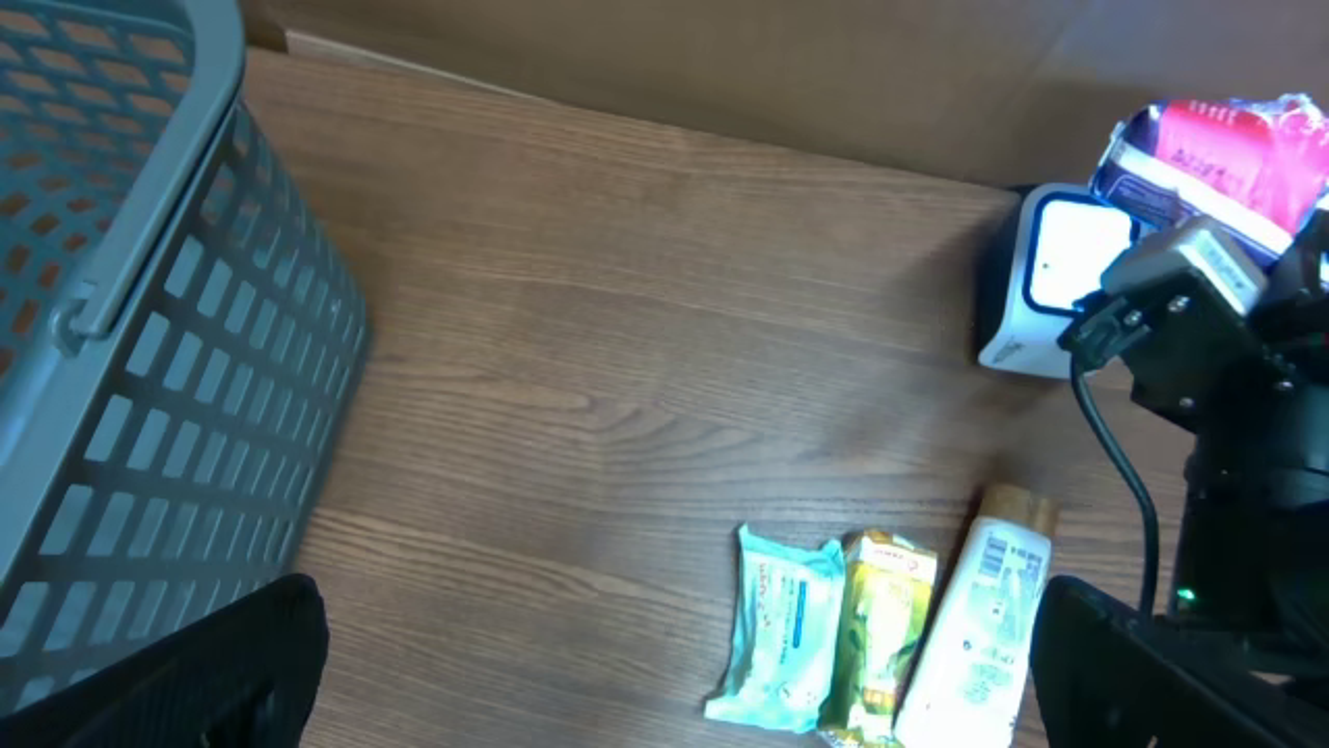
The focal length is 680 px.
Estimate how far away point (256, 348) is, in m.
0.350
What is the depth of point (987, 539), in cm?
45.4
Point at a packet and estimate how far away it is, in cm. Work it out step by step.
Position in the image: (792, 578)
Edges: (735, 623), (835, 641)
Size in the image = sqrt((835 - 735)^2 + (641 - 623)^2) = 102 px
Real size ≈ 6.6 cm
Depth = focal length * real size / size in the image = 680 * 6.6 / 102 = 44.0 cm
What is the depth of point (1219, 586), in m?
0.263
